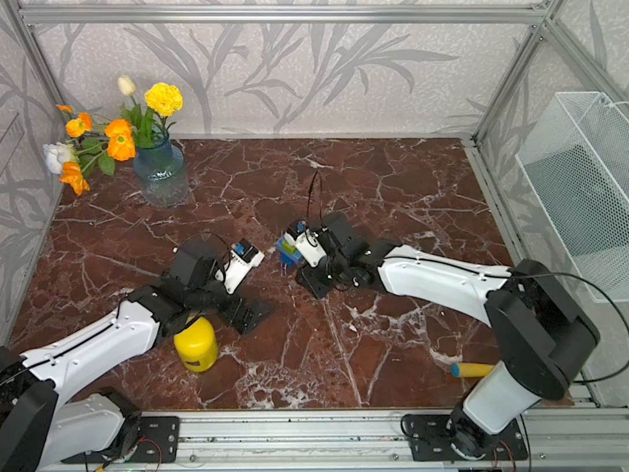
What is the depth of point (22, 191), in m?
1.018
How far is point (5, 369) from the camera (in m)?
0.437
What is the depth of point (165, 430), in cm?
75.6
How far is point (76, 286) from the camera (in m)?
0.946
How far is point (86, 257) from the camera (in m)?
0.990
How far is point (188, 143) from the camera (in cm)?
121.7
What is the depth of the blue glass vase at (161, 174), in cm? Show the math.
Opposite edges: (138, 180), (184, 167)
Physical span: about 11.1 cm
Span in the image = sqrt((184 - 138)^2 + (180 - 167)^2) = 48 px
Focal length: about 420 px
Depth = focal length * physical span / span in the image = 420 * 11.1 / 48 = 97.1 cm
